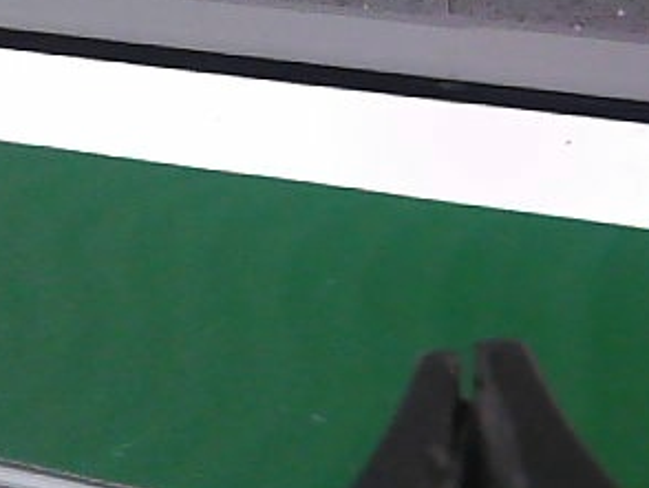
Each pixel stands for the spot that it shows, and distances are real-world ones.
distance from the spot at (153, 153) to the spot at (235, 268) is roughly 20.3 cm
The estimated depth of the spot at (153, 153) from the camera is 59.6 cm.
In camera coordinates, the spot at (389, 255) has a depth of 40.4 cm.
